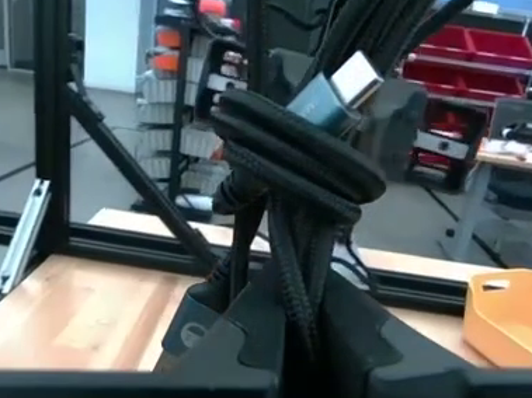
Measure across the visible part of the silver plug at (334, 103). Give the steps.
Actual size: about 1.4 cm
Opposite edges: (314, 124), (371, 68)
Size in pixels = sqrt((371 - 314)^2 + (124 - 68)^2) = 80 px
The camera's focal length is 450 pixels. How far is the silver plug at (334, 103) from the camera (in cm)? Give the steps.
Distance from the camera = focal length * actual size / size in pixels = 450 * 1.4 / 80 = 7.9 cm
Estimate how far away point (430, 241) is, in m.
3.001
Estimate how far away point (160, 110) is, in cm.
259.2
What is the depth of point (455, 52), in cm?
389.0
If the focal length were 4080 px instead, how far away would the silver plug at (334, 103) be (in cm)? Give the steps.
Distance from the camera = focal length * actual size / size in pixels = 4080 * 1.4 / 80 = 71.4 cm
